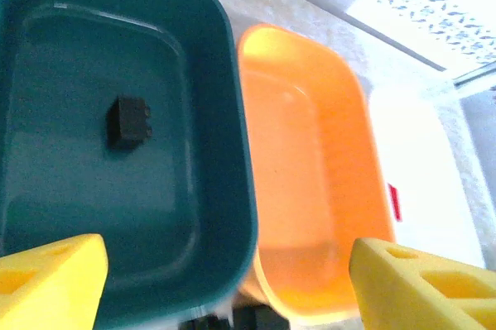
To push the dark teal tub at (49, 206) off the farther of the photo's left and right edges, which side of it do I poke, right or left?
left
Counting pixel columns from the left edge, does the dark teal tub at (49, 206) come before the middle column?
yes
